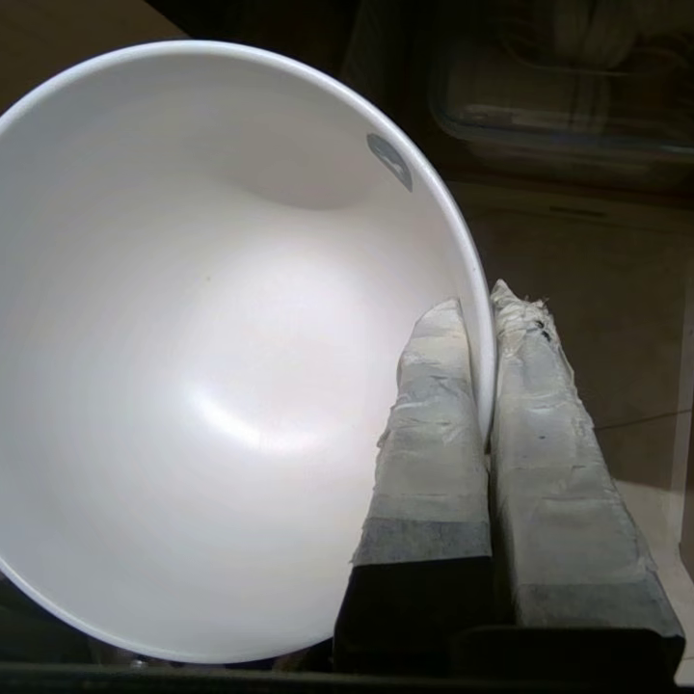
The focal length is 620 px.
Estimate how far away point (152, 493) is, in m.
0.150
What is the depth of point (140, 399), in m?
0.156
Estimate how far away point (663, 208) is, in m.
0.733
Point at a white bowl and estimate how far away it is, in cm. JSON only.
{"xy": [192, 258], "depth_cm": 15.9}
